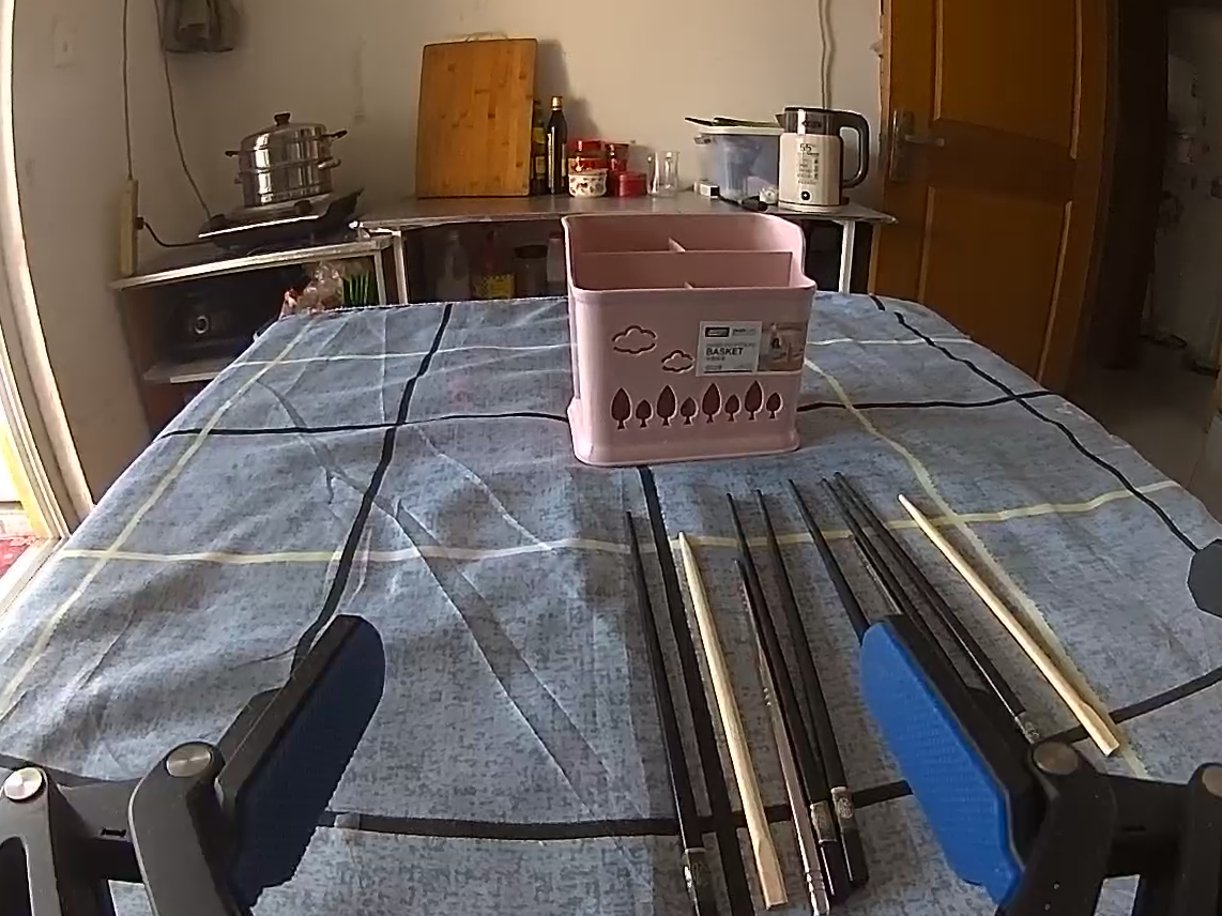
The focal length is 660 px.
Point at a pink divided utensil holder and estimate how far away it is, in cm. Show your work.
Pixel: (688, 316)
Edge pixels: (571, 340), (806, 334)
Size in pixels = sqrt((806 - 571)^2 + (340 - 334)^2) = 235 px
Physical size ≈ 14.2 cm
Depth = focal length * physical size / size in pixels = 660 * 14.2 / 235 = 39.9 cm
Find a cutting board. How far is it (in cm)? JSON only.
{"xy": [480, 84], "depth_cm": 151.3}
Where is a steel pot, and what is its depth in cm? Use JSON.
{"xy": [285, 162], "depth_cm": 128.9}
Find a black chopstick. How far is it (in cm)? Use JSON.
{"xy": [694, 861], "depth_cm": 17.4}
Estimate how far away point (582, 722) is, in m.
0.228
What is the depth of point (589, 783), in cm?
20.4
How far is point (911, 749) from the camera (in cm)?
8.5
